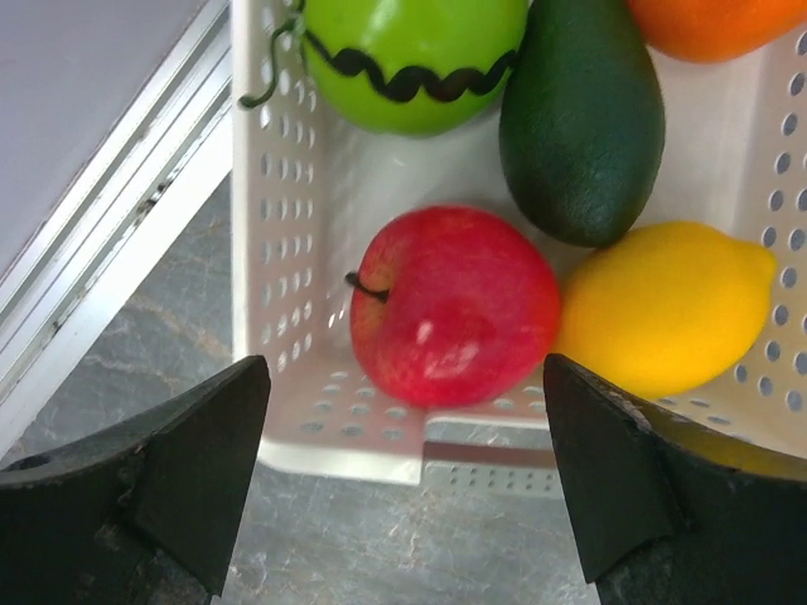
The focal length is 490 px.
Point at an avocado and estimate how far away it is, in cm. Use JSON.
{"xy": [581, 126], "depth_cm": 17.0}
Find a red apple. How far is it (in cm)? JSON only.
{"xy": [455, 305], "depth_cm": 16.3}
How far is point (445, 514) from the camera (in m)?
0.260
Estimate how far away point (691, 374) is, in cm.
17.2
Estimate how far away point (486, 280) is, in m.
0.165
